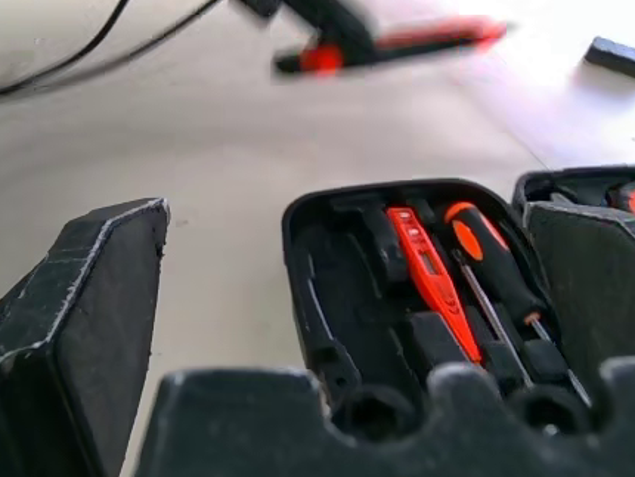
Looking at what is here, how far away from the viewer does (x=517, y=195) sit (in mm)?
356

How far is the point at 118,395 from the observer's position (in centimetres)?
7.3

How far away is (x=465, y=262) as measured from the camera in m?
0.324

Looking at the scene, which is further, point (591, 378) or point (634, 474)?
point (591, 378)

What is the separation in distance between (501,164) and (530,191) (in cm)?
5.6

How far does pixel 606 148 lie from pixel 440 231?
0.651 feet

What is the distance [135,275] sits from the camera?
3.29 inches

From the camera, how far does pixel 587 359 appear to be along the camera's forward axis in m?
0.083

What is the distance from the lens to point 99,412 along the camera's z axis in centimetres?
6.7

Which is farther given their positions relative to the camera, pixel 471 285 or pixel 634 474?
pixel 471 285

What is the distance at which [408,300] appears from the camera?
315 mm

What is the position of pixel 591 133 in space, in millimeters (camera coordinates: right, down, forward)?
(221, -85, 467)

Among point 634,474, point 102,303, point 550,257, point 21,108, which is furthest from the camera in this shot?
point 21,108

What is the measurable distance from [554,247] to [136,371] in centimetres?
6.6

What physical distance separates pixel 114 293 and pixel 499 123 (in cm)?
43.0

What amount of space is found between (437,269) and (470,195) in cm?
6.7

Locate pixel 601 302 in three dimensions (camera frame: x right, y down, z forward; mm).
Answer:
(38, 8, 79)

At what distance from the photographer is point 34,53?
44.0 centimetres

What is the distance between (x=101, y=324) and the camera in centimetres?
6.9

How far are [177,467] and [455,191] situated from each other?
12.79 inches

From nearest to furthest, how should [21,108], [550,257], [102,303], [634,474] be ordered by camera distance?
1. [634,474]
2. [102,303]
3. [550,257]
4. [21,108]

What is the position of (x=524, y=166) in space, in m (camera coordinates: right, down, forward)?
(0.148, -0.052, 0.417)
